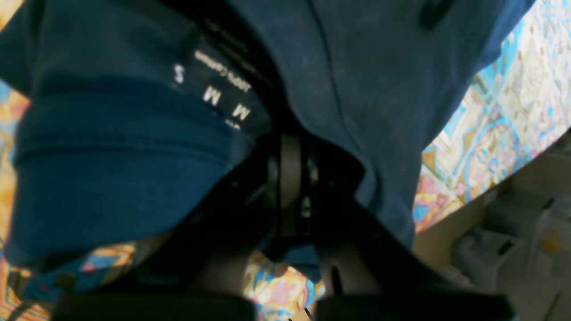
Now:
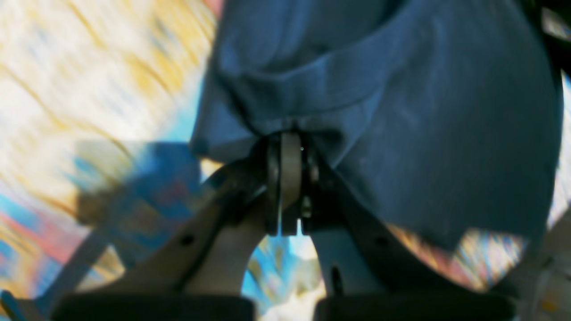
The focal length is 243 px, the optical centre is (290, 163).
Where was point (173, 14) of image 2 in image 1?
out of view
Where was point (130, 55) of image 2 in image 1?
out of view
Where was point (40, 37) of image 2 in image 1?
out of view
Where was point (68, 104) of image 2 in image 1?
out of view
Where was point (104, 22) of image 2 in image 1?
out of view
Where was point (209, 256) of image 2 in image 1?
on the gripper
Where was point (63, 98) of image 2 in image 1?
out of view
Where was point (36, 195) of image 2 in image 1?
out of view
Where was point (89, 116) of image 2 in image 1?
out of view
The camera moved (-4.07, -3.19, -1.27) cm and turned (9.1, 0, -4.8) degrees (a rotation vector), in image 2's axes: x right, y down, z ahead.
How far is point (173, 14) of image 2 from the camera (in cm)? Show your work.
In image 1: out of view, so can't triangulate
Depth: about 8.2 cm
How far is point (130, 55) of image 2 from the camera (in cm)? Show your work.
In image 1: out of view, so can't triangulate
Depth: about 7.9 cm
